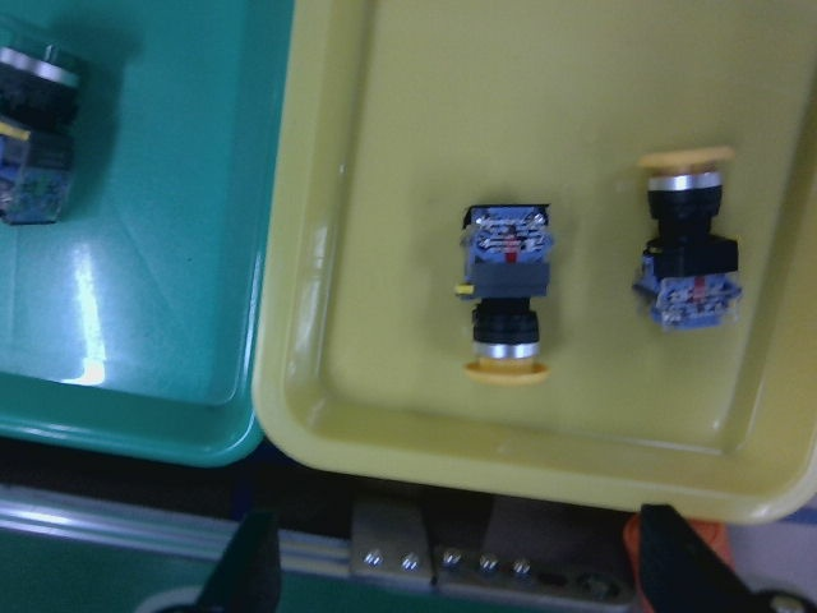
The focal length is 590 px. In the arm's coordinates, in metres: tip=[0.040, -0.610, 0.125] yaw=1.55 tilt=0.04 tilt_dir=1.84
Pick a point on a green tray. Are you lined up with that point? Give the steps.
Green tray: pixel (132, 294)
Where the gripper would land: (427, 399)
Gap right in the image ≈ -0.135 m
Gap up in the image ≈ 0.054 m
Image right, in the arm's axes = (cos(yaw), sin(yaw)) = (cos(1.55), sin(1.55)) = (0.021, 1.000)
Image up, in the arm's axes = (-sin(yaw), cos(yaw)) = (-1.000, 0.021)
Move = gap right · image right + gap up · image up = -0.135 · (0.021, 1.000) + 0.054 · (-1.000, 0.021) = (-0.057, -0.134) m
New position = tip + move = (0.040, -0.610) + (-0.057, -0.134) = (-0.017, -0.744) m
Length of the move = √((-0.057)² + (-0.134)²) = 0.146 m
Lined up (within 0.02 m)? 0.146 ≥ 0.02, so no
